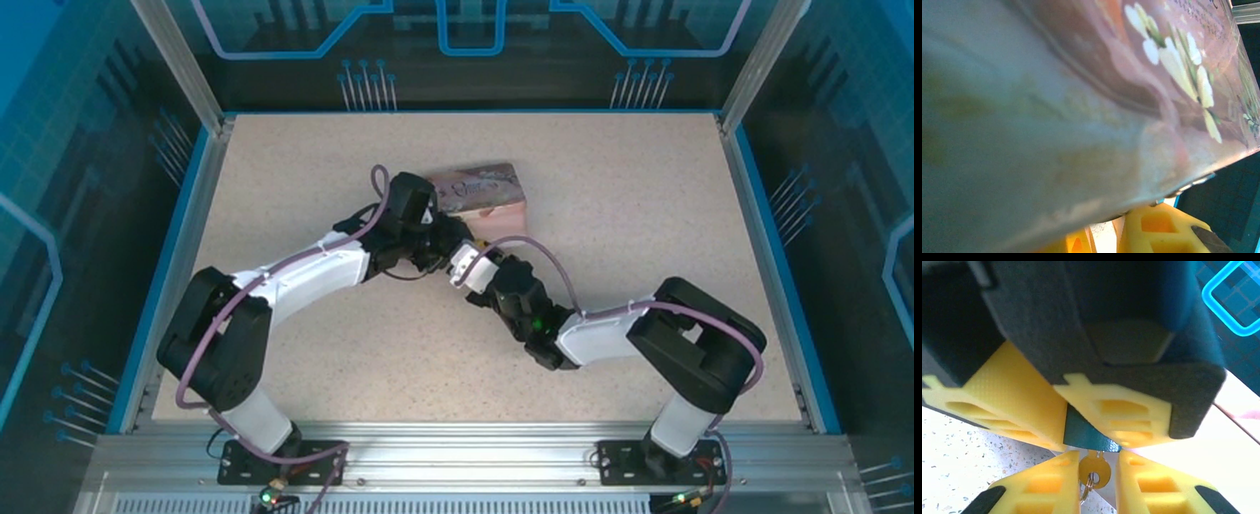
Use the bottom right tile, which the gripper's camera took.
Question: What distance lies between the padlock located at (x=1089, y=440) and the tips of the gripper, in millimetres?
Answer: About 21 millimetres.

